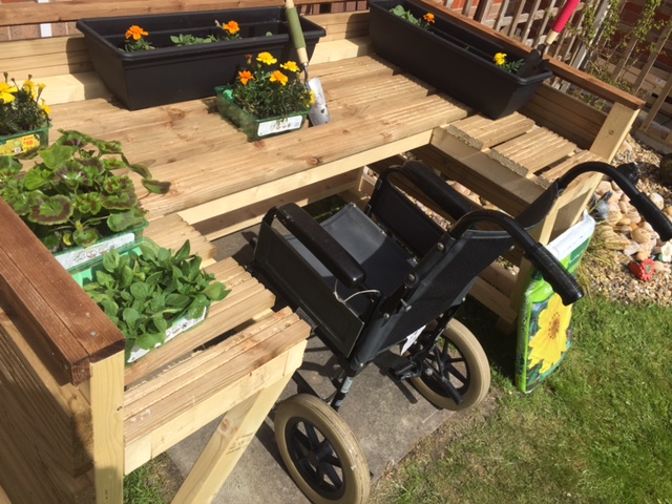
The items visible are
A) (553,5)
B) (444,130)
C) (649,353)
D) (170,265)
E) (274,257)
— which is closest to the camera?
(170,265)

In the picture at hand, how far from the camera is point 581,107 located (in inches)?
107

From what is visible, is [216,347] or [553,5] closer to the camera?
[216,347]

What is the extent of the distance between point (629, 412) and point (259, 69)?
2224 millimetres

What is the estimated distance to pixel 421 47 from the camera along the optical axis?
8.99ft

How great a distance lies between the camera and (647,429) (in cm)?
278

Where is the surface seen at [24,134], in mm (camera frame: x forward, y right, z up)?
(1679, -846, 318)

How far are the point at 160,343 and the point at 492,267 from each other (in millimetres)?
2031

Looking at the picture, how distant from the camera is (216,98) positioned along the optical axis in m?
2.29

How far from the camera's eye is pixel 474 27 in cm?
295

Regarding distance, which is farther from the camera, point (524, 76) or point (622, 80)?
point (622, 80)

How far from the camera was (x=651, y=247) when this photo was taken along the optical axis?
3969mm

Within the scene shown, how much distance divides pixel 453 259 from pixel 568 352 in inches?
67.1

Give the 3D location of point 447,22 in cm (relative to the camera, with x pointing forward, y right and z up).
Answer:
(294, 53, 109)

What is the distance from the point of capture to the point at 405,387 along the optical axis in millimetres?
2744

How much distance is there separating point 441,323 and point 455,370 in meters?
0.50

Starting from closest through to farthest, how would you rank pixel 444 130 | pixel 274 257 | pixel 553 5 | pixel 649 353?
pixel 274 257 < pixel 444 130 < pixel 649 353 < pixel 553 5

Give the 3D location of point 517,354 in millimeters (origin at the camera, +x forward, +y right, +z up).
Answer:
(2705, 793, -448)

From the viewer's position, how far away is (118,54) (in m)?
1.93

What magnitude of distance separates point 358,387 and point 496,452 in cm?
62

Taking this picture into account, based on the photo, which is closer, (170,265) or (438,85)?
(170,265)

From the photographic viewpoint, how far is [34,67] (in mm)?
2104

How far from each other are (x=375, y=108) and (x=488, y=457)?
1.49 meters
